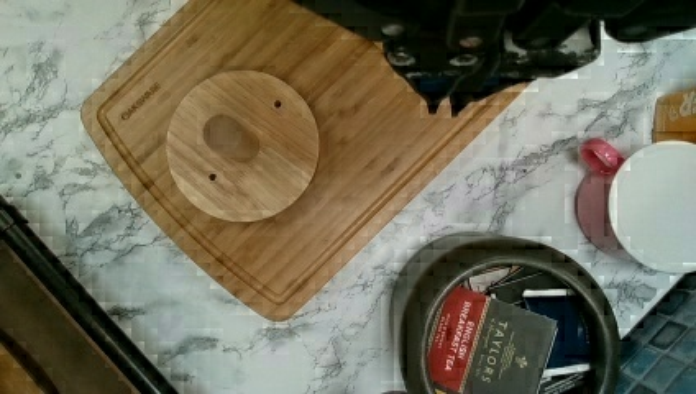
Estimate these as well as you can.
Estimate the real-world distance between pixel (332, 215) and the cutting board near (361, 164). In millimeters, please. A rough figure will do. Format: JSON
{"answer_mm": 58}
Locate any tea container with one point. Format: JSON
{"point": [506, 322]}
